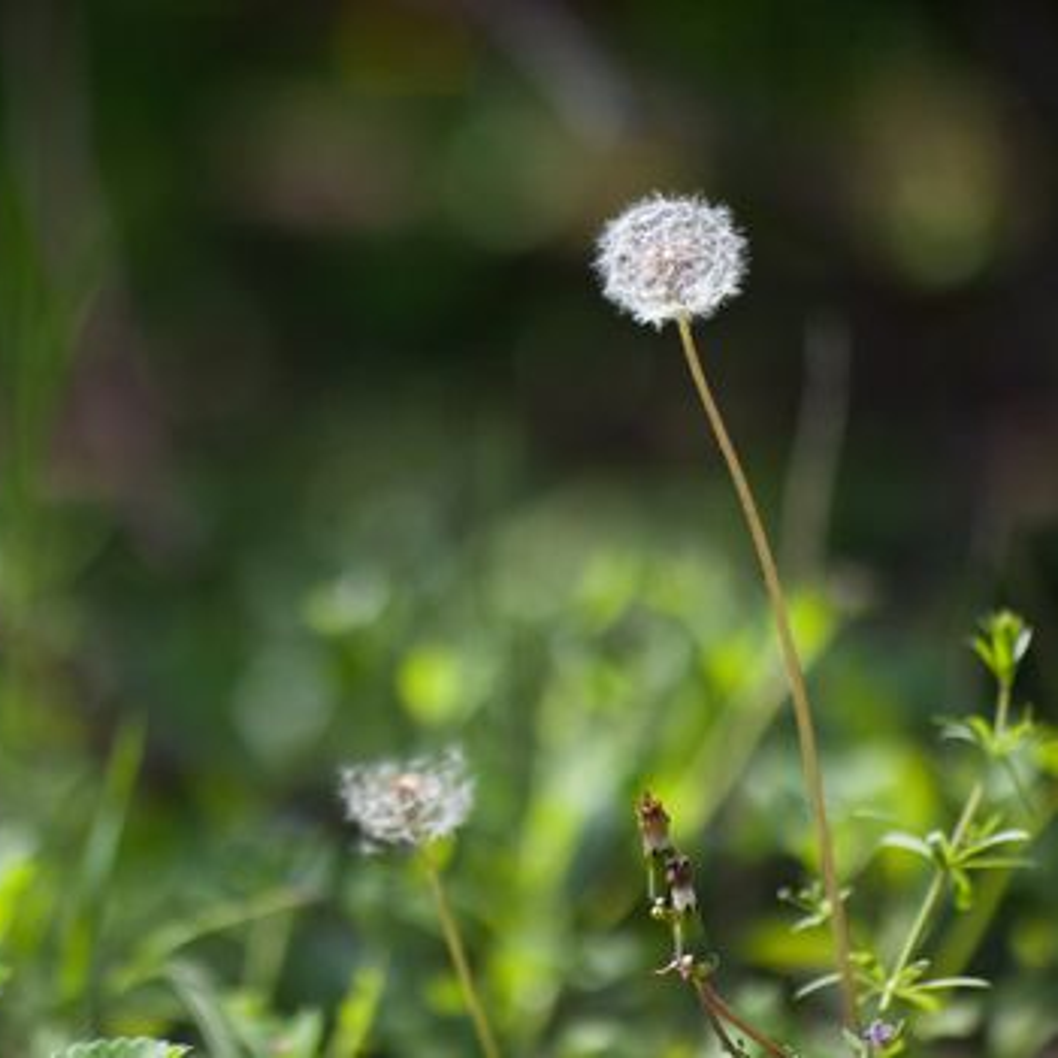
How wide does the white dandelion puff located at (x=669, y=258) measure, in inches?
1.5
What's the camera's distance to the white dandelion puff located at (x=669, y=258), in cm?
82.3
